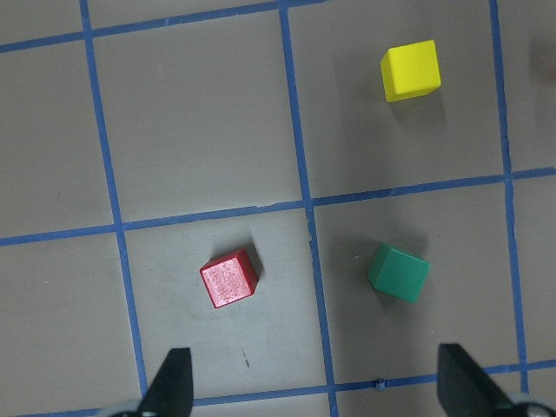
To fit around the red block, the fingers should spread 59 mm.
